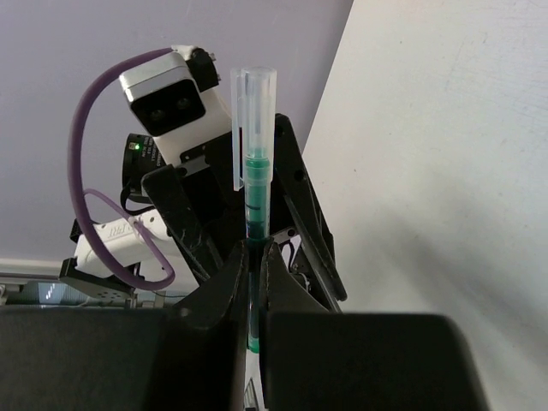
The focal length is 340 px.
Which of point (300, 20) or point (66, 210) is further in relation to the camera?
point (66, 210)

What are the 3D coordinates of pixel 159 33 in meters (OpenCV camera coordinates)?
(-0.231, -0.356, 0.669)

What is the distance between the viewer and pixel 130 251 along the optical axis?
0.419 metres

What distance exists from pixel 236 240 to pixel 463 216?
27.1 centimetres

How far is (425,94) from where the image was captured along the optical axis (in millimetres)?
453

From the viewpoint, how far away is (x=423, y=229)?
42.6 cm

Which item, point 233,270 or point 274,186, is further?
point 274,186

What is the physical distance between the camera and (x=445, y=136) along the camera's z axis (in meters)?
0.411

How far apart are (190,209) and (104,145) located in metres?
0.635

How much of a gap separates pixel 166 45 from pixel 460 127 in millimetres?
578

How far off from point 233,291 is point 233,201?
0.496ft

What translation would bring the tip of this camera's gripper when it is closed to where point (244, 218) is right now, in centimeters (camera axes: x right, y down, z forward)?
(-1.5, -1.1, 9.2)

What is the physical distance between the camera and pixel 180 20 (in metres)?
0.667

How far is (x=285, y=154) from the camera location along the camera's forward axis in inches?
8.57

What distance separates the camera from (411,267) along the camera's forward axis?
17.26 inches

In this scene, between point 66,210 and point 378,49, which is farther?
point 66,210

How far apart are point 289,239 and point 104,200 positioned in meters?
0.625

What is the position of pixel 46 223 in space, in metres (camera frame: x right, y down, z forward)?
(-0.555, 0.033, 0.809)

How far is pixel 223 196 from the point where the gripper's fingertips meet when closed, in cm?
9.5

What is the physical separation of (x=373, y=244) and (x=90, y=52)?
0.650 metres

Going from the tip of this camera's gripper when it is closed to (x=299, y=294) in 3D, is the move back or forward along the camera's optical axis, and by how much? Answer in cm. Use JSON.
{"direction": "back", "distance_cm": 6.3}

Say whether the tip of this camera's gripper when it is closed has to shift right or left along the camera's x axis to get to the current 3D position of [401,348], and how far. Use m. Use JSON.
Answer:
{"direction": "right", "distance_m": 0.019}

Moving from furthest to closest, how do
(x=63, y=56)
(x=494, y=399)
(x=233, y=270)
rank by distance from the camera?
(x=63, y=56) > (x=494, y=399) > (x=233, y=270)

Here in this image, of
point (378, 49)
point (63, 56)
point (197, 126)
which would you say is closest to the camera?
point (197, 126)

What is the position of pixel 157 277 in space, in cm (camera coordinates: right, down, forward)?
(-18.3, 10.6, 52.6)

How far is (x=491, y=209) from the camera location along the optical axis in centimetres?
34.1

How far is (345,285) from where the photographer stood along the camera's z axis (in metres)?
0.582
